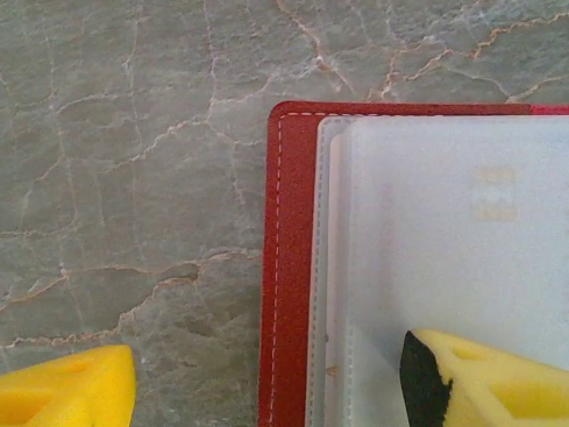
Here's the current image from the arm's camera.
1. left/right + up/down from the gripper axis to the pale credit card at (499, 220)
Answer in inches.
1.9 inches right; 1.0 inches up
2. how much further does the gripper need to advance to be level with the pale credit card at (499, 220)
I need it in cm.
1.2 centimeters
